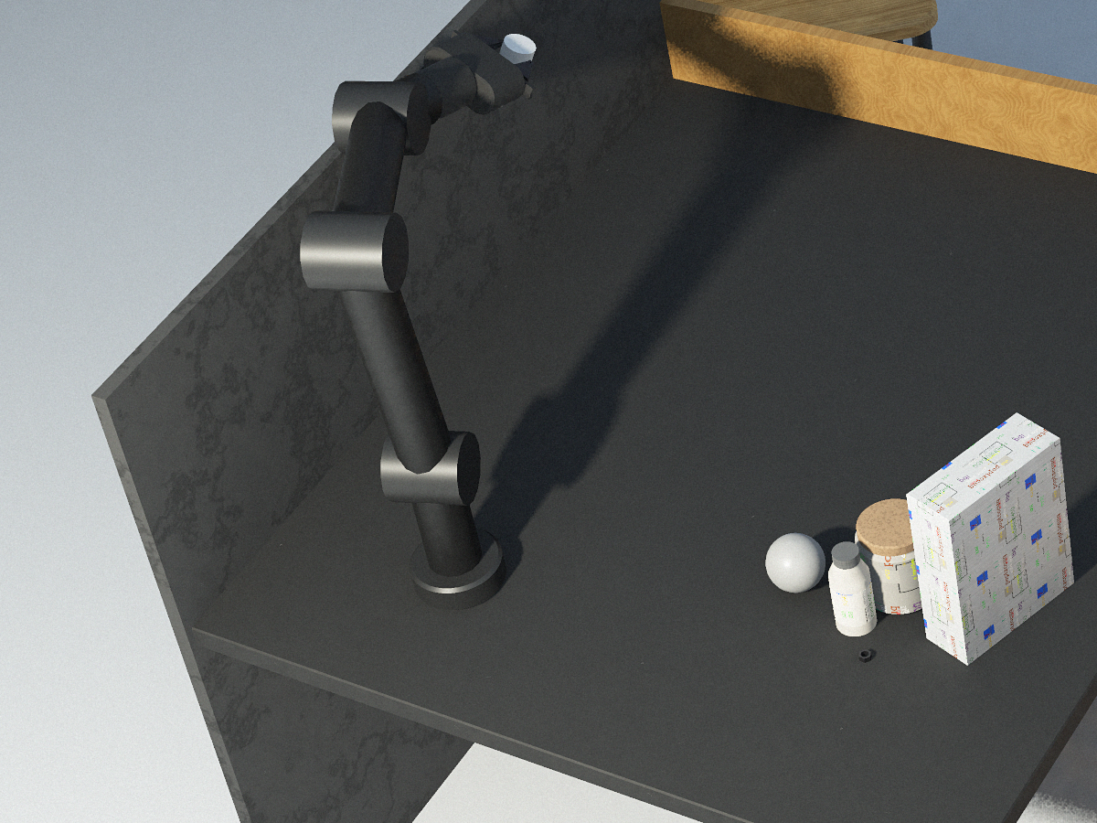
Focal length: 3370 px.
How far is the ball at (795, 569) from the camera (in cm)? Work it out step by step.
Physical size ~ 6.5 cm
Opposite edges: (795, 533), (795, 592)
Size in the image = 592 - 533 = 59 px
Depth = focal length * physical size / size in the image = 3370 * 6.5 / 59 = 371.3 cm
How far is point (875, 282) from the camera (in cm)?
414.8
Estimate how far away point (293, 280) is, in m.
3.90
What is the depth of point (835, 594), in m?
3.67
